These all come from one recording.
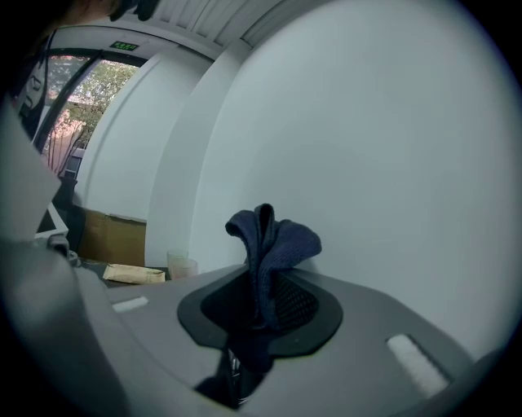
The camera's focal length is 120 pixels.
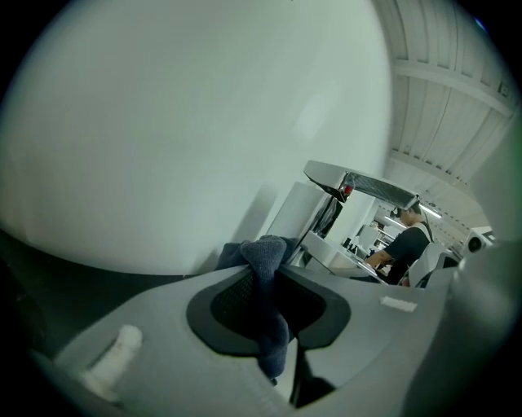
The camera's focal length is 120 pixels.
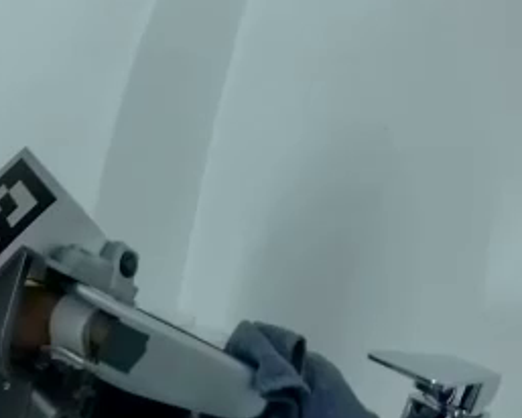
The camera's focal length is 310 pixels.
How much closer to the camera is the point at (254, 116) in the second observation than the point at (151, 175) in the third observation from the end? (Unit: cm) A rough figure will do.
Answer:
29
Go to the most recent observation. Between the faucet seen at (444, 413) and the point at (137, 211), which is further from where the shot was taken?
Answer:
point at (137, 211)
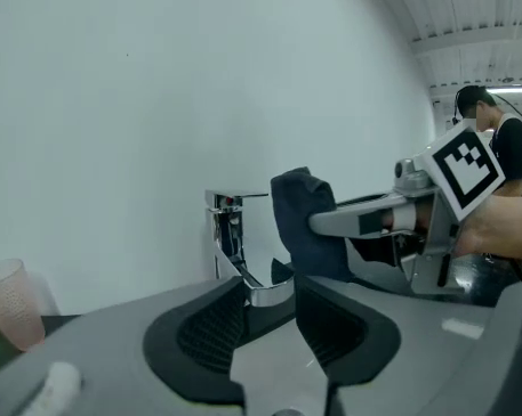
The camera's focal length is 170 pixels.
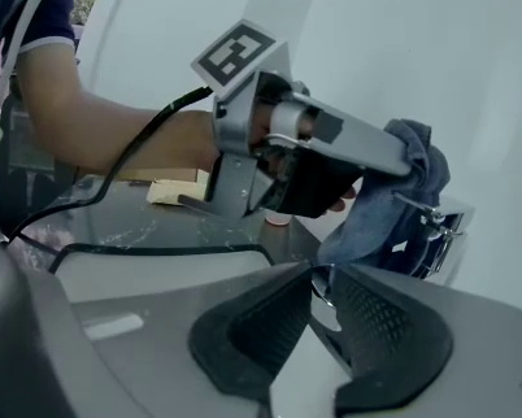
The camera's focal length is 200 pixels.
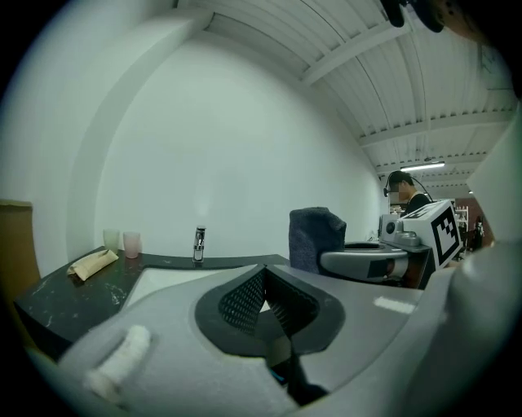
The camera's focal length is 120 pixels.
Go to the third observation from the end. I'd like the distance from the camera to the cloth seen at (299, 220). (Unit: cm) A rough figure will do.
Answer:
19
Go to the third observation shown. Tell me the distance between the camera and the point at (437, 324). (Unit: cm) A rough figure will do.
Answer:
22
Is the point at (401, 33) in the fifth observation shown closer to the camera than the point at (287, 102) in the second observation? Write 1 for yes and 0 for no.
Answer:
0
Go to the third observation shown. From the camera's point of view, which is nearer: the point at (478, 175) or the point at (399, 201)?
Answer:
point at (478, 175)
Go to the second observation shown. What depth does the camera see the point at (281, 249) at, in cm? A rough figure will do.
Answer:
10
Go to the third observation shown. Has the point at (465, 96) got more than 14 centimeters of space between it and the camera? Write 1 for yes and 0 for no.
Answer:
1
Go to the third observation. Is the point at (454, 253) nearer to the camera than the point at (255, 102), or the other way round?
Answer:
point at (454, 253)
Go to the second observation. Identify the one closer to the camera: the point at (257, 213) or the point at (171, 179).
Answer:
point at (171, 179)
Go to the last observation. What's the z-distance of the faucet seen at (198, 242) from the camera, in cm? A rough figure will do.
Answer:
49
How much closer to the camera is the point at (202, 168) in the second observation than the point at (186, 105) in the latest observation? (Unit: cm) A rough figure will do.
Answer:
41
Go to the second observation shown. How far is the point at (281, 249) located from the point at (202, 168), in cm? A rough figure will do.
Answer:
10
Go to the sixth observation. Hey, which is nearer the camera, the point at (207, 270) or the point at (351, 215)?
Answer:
point at (207, 270)
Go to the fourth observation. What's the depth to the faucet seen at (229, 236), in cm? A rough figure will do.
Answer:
21
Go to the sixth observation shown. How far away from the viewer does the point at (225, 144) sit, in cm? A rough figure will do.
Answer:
64
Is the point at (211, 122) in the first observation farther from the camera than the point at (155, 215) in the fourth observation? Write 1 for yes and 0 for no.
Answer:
1
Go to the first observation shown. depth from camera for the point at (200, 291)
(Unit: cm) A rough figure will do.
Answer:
6
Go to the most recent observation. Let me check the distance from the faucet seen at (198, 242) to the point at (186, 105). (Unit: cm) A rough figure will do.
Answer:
75
